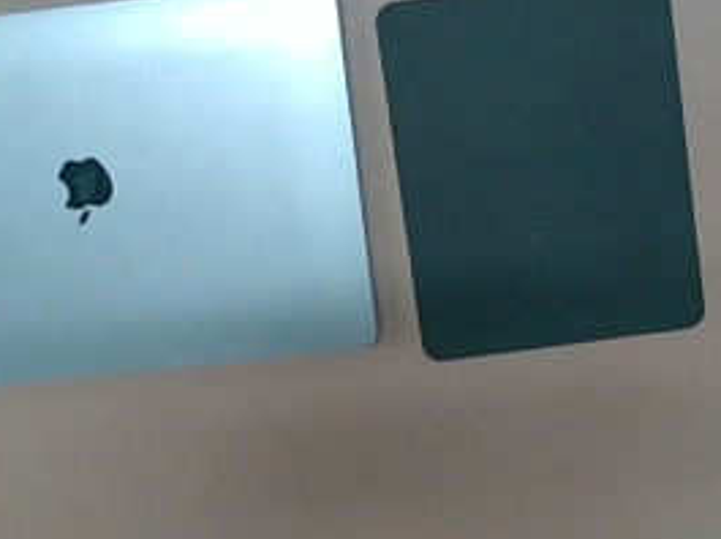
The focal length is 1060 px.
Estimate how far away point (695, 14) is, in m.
0.583
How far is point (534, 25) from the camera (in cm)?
58.7
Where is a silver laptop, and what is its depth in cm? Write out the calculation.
Location: (85, 189)
Edge pixels: (70, 9), (115, 371)
Apparent size = √((115 - 70)² + (371 - 9)²) = 365 px
True size ≈ 20.8 cm
Depth = focal length × true size / apparent size = 1060 × 20.8 / 365 = 60.4 cm
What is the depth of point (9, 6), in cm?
59.6
